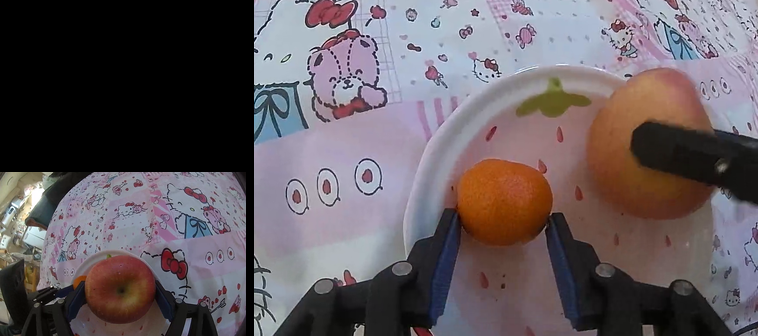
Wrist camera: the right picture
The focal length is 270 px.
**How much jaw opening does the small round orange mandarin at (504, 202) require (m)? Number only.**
0.042

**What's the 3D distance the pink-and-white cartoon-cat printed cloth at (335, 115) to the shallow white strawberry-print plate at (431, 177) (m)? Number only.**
0.060

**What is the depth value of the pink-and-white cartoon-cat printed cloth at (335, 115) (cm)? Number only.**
11.8

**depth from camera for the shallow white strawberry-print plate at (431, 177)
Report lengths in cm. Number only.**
12.1

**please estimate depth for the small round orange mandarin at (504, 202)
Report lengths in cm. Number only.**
10.7

